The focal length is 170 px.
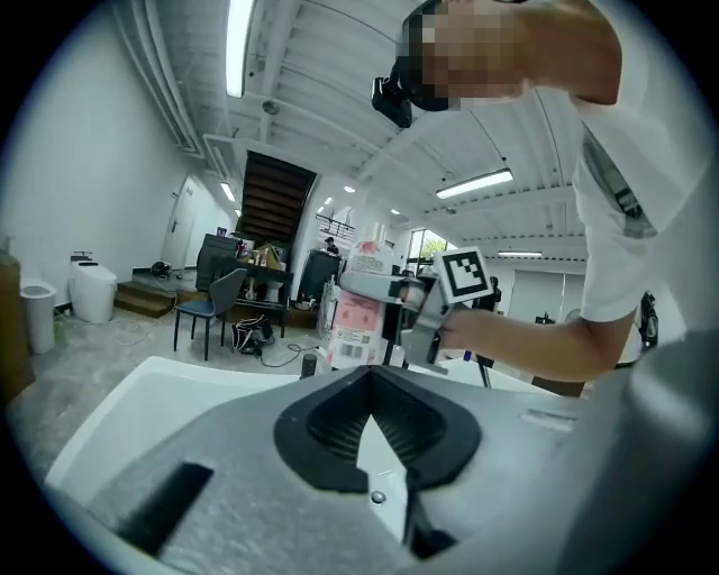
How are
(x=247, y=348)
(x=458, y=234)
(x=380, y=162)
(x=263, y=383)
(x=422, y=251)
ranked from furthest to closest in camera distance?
(x=422, y=251), (x=458, y=234), (x=380, y=162), (x=247, y=348), (x=263, y=383)

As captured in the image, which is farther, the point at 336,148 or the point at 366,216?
the point at 366,216

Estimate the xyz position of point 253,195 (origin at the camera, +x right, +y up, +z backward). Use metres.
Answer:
(-2.340, 1.920, -3.053)

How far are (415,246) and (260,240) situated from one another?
14.635 ft

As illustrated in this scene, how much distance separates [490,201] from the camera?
2443 mm

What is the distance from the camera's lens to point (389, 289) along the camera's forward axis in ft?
0.66

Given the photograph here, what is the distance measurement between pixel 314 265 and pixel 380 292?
286.8 cm

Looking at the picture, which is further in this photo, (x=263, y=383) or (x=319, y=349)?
(x=319, y=349)

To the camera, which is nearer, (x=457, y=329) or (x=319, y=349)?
(x=457, y=329)

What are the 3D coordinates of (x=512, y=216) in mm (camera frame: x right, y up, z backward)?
(3135, 1420, -2673)

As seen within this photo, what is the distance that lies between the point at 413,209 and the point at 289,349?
3681 millimetres

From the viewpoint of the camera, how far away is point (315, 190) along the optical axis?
3.08m

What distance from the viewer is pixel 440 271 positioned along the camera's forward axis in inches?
7.22

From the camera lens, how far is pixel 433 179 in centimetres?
254.4

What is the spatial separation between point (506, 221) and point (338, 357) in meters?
4.53

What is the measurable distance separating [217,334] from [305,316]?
1.31 meters

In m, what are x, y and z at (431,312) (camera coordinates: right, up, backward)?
(0.081, -0.033, -0.186)

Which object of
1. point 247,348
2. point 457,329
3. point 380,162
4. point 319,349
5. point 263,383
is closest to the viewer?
point 457,329

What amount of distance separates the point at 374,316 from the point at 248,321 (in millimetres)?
2041

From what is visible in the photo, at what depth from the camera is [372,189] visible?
9.906 feet

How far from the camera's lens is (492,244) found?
401.1 centimetres

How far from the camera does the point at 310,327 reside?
8.948 feet

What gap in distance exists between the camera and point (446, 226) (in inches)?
163.63
